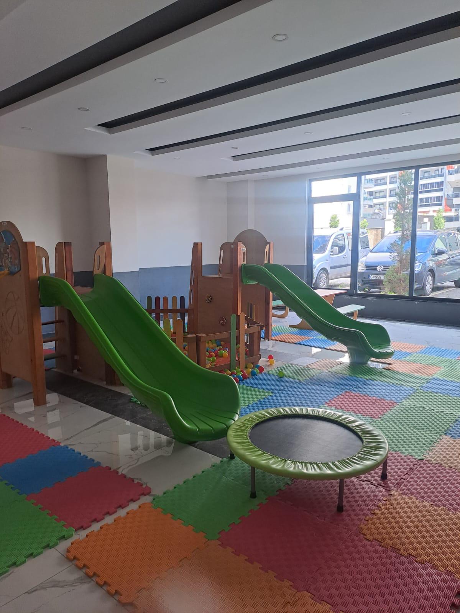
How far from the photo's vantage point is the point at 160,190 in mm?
8367

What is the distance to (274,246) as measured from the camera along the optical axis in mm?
9414

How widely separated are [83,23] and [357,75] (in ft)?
7.72

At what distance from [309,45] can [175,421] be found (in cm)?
303

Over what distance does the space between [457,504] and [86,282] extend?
6.59 meters

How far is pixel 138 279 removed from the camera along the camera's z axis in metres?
7.65

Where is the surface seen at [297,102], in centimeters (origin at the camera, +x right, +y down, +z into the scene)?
(73, -221, 452)

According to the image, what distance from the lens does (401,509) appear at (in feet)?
7.47

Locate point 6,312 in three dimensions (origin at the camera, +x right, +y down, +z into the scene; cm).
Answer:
(-228, 6, 427)

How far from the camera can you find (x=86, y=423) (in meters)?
3.47

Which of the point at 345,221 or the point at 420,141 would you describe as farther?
the point at 345,221

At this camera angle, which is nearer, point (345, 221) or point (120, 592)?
point (120, 592)

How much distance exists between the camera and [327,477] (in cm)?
212

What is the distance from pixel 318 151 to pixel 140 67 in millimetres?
3819

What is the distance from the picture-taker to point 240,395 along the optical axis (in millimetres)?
4070

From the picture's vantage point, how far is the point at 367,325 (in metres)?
5.34

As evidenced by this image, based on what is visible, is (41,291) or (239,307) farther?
(239,307)

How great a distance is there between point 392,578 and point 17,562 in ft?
5.48

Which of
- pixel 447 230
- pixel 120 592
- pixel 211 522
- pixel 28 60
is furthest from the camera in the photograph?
pixel 447 230

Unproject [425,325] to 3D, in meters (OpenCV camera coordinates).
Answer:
(3.40, 0.34, 7.30)

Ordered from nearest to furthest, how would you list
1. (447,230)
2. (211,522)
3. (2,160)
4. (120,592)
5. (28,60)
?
(120,592) < (211,522) < (28,60) < (2,160) < (447,230)

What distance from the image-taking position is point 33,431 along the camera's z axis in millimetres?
3293

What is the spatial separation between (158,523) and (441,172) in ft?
24.5
